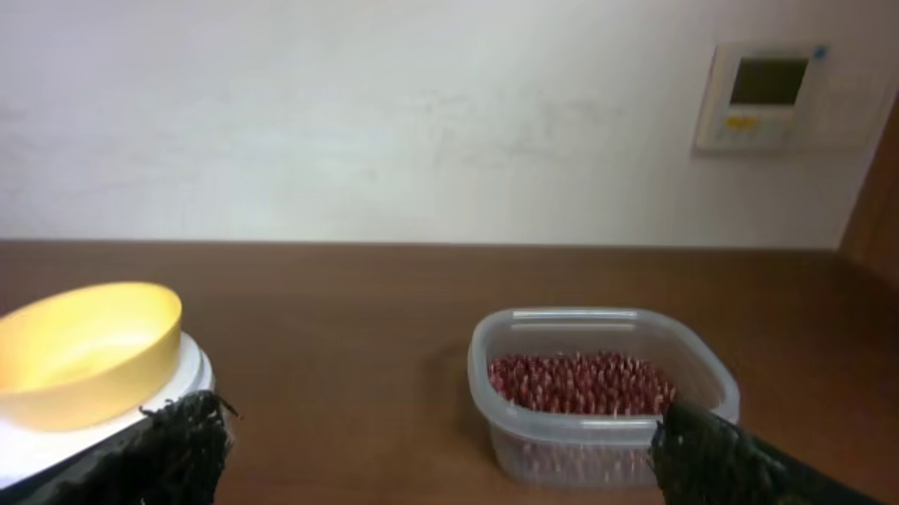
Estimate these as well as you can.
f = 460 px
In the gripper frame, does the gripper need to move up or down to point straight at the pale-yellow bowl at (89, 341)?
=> Down
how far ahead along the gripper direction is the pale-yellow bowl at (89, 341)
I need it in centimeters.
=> Approximately 21.2 cm
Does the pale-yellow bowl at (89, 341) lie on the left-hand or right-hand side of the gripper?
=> Left
